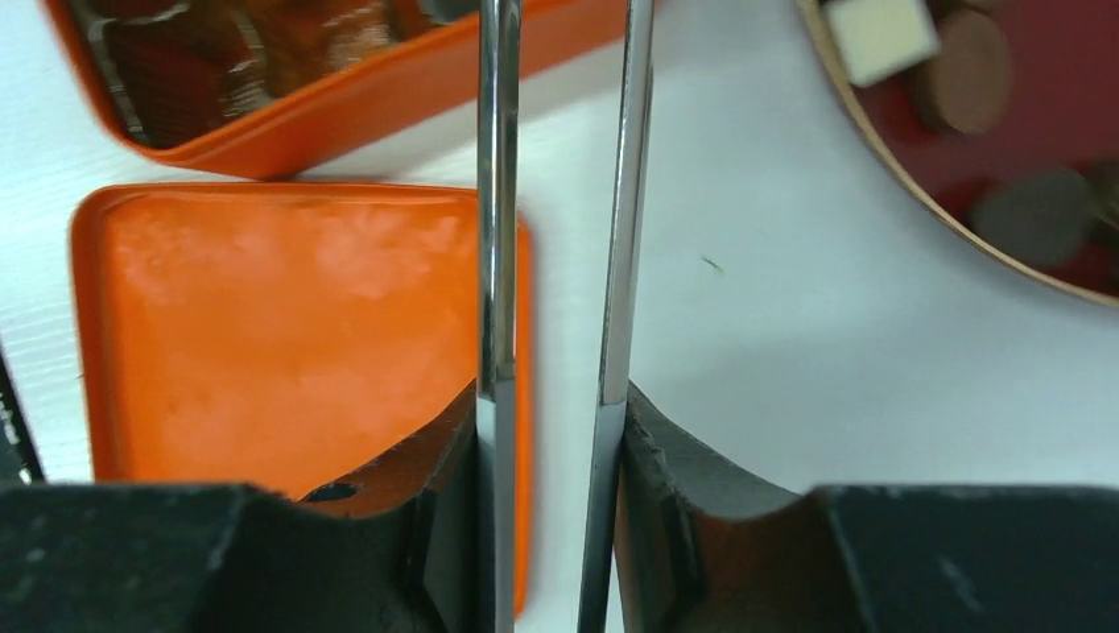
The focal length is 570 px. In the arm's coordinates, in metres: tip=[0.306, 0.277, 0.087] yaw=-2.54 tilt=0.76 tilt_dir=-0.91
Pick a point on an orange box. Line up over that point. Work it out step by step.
Orange box: at (401, 86)
Going straight down, the gripper lands at: (563, 336)
Error right in the picture ≈ -0.049 m
Error up in the picture ≈ 0.086 m
Picture right, in the arm's axes = (cos(yaw), sin(yaw)) = (cos(-2.54), sin(-2.54)) = (-0.824, -0.566)
Picture up, in the arm's axes = (-sin(yaw), cos(yaw)) = (0.566, -0.824)
Move = error right * picture right + error up * picture up = -0.049 * (-0.824, -0.566) + 0.086 * (0.566, -0.824) = (0.089, -0.043) m
Goal = tip + move = (0.306, 0.277) + (0.089, -0.043) = (0.395, 0.234) m
Length of the move = sqrt(0.089^2 + (-0.043)^2) = 0.099 m
Already lined up (within 0.02 m)? 0.099 >= 0.02, so no
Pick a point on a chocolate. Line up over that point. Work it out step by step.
Chocolate: at (965, 79)
Going straight down, the gripper lands at: (563, 336)
Error right in the picture ≈ 0.130 m
Error up in the picture ≈ 0.089 m
Picture right, in the arm's axes = (cos(yaw), sin(yaw)) = (cos(-2.54), sin(-2.54)) = (-0.824, -0.566)
Picture up, in the arm's axes = (-sin(yaw), cos(yaw)) = (0.566, -0.824)
Move = error right * picture right + error up * picture up = 0.130 * (-0.824, -0.566) + 0.089 * (0.566, -0.824) = (-0.057, -0.147) m
Goal = tip + move = (0.306, 0.277) + (-0.057, -0.147) = (0.249, 0.130) m
Length of the move = sqrt((-0.057)^2 + (-0.147)^2) = 0.158 m
Already lined up (within 0.02 m)? 0.158 >= 0.02, so no
